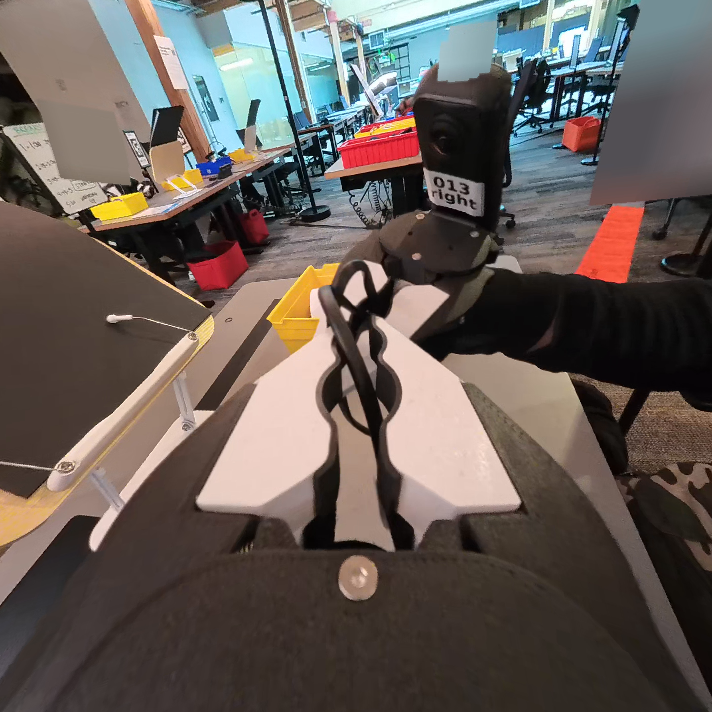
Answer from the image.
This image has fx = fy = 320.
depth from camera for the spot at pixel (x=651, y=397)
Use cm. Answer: About 120.2 centimeters.
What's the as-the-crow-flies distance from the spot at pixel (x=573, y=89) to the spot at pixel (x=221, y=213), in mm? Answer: About 5200 millimeters.
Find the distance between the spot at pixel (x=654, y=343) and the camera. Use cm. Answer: About 28.1 centimeters.
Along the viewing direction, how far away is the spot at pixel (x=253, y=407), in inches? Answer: About 3.4 inches.
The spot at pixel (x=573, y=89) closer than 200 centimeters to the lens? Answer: No.
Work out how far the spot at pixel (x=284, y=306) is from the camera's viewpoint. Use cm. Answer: About 62.3 centimeters.
